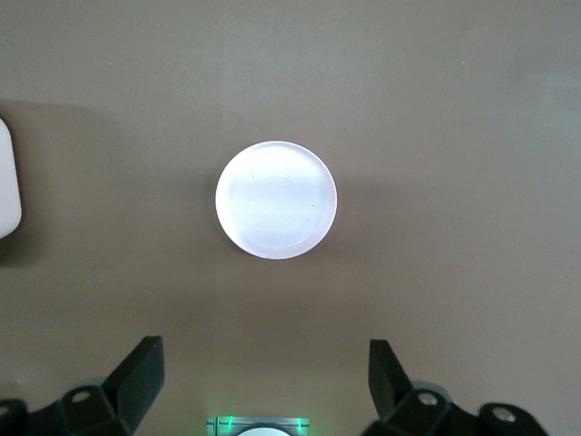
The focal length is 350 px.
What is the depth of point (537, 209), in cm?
57.3
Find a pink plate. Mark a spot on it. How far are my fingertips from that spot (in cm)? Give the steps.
Where the fingertips would meet: pixel (269, 347), depth ≈ 16.4 cm
Pink plate: pixel (276, 200), depth ≈ 55.2 cm
Forward = object depth - fingertip depth = 55.2 - 16.4 = 38.8 cm
Right of the fingertips ≈ -1.5 cm
Down from the fingertips ≈ -9.0 cm
Distance = √(forward² + right² + down²) = √(38.8² + (-1.5)² + (-9.0)²) = 39.9 cm
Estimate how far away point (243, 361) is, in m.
0.634
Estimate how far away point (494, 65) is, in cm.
51.0
